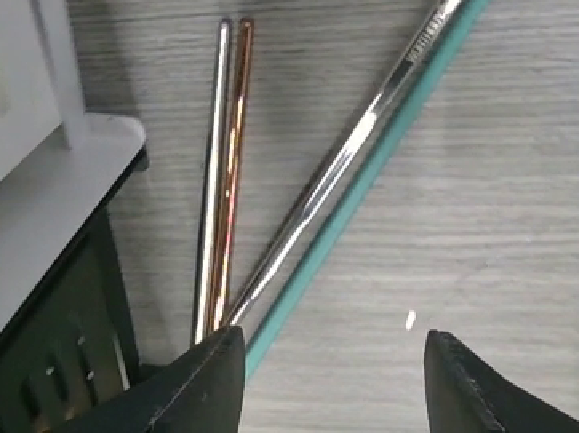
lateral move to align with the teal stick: 2 cm right
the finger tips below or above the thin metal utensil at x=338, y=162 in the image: below
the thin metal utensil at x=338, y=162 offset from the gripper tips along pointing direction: 6 cm
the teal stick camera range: 17 cm
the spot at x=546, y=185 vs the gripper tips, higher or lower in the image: higher
